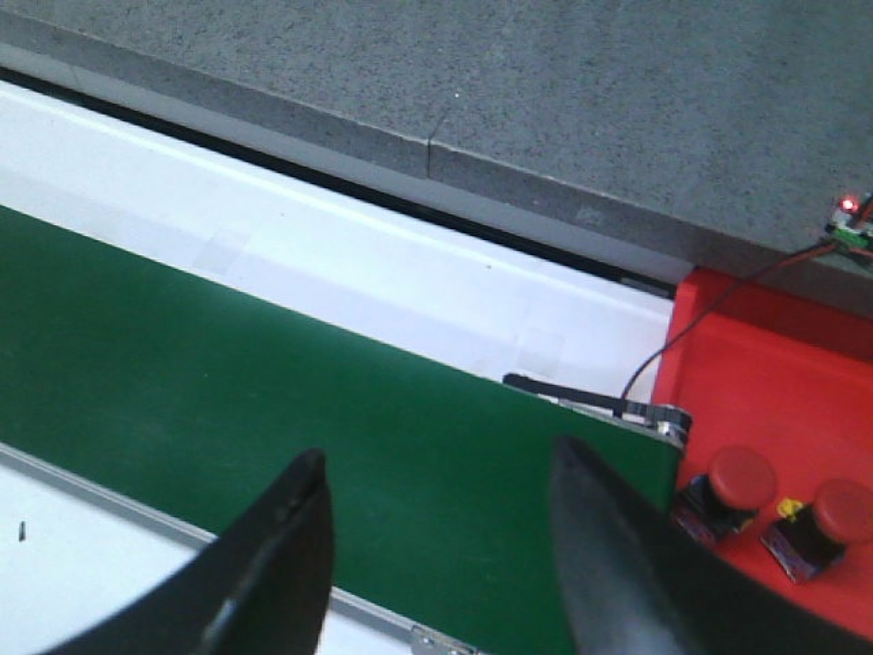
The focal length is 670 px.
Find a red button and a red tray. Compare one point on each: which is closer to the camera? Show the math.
Red button: at (741, 474), depth: about 37.7 cm
Red tray: at (771, 375), depth: about 50.2 cm
Compare the depths: 37.7 < 50.2
Closer: red button
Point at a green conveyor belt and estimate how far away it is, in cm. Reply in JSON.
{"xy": [158, 382], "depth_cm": 41.4}
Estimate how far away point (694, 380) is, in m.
0.497
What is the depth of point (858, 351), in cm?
50.4
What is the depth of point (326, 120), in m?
0.526
